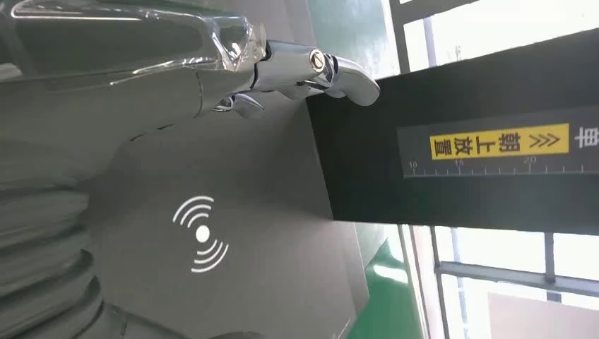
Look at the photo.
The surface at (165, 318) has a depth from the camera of 18 centimetres.
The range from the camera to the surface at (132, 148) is 16 centimetres.
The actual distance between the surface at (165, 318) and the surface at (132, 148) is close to 10 centimetres.
